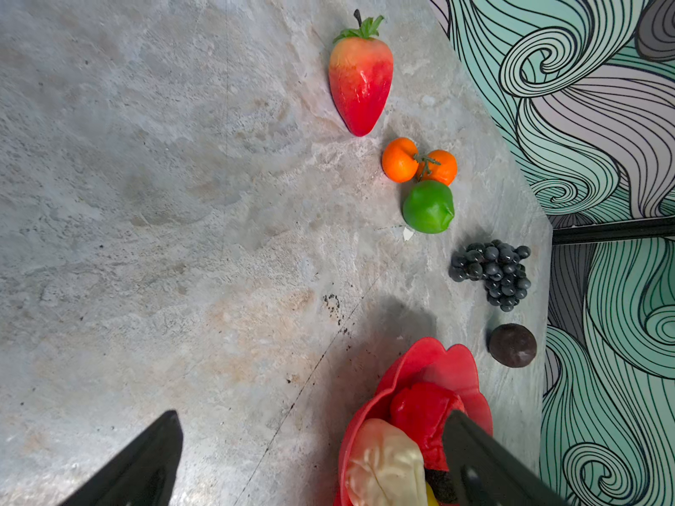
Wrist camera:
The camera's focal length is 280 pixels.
Which way do we move the fruit bowl at (x=434, y=364) to line it up with the gripper, right or left in the photo?
A. right
B. left
B
The dark wrinkled fruit at (x=513, y=345) is the destination. Which way should the strawberry at (x=361, y=60) be pushed: left or right?
A. right
B. left
A
To get to the strawberry at (x=361, y=60), what vertical direction in the photo does the dark wrinkled fruit at (x=513, y=345) need to move in?
A. up
B. down
A
On the screen, to get to the strawberry at (x=361, y=60), which vertical direction does the fruit bowl at (x=434, y=364) need to take?
A. down
B. up
B
In comparison to the dark wrinkled fruit at (x=513, y=345), how is the strawberry at (x=361, y=60) placed relative to the camera: farther or closer?
A. closer
B. farther
A
